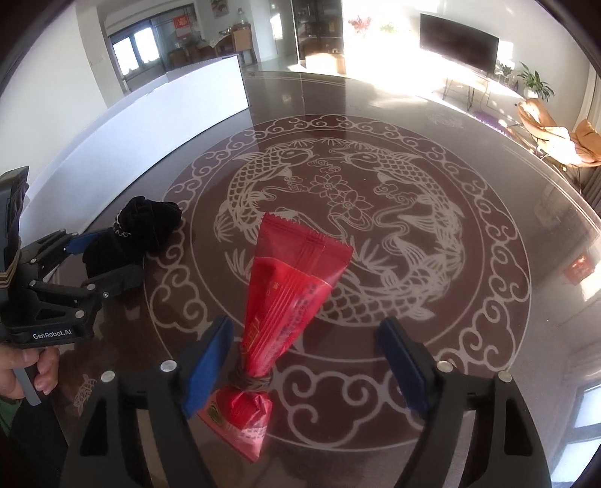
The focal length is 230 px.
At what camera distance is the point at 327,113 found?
269mm

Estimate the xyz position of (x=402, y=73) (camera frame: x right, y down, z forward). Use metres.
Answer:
(1.130, -2.123, 1.834)

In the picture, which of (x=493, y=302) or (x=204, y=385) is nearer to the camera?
(x=204, y=385)

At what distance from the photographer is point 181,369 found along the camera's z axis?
6.9 cm

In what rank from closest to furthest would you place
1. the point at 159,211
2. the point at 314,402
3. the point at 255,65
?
1. the point at 314,402
2. the point at 159,211
3. the point at 255,65

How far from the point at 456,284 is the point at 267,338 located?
0.404 feet

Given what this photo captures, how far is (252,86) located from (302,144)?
34.1 cm

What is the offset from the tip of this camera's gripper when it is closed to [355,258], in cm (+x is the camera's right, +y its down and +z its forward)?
(3.2, -3.6, 1.7)

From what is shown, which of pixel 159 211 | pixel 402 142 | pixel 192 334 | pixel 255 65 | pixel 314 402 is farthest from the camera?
pixel 255 65

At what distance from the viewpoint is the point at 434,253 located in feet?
0.466

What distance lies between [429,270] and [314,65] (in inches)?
130.32

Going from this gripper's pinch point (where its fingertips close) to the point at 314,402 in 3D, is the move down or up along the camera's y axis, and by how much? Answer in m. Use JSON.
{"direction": "down", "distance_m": 0.039}

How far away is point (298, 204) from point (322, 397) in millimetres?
135

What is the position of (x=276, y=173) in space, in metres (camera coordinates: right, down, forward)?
(-0.025, -0.078, 0.202)

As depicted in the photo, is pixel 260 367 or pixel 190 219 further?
pixel 190 219

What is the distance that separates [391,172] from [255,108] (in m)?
0.258

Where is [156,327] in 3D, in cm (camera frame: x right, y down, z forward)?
(-10.3, 4.8, 13.3)

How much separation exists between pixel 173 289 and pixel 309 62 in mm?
3405

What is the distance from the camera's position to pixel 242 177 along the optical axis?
0.205 m

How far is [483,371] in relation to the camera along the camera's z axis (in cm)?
9.6

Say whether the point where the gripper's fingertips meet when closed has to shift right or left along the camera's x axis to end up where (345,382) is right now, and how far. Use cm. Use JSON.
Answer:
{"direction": "right", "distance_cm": 2.1}

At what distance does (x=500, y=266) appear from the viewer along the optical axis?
0.426ft

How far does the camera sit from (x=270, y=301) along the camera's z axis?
0.088 m

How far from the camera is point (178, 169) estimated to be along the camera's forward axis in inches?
9.33

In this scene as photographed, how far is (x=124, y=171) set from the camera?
219mm

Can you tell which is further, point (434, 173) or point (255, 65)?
point (255, 65)

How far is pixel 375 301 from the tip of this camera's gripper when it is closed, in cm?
4.3
